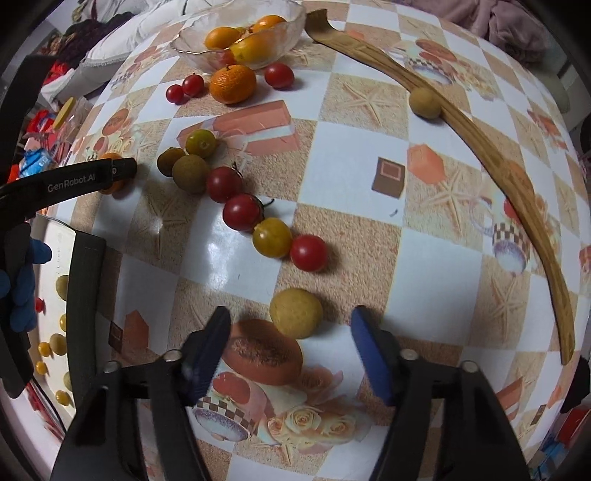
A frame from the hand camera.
Q: Say how far the red cherry tomato located at (308, 252) is from the brown round fruit located at (189, 171). A rough figure will do. Tell me briefly.
A: Close to 4 inches.
Q: Give me the depth of the long wooden back-scratcher. A rough figure will do. Answer in a sentence.
A: The depth is 5 inches.
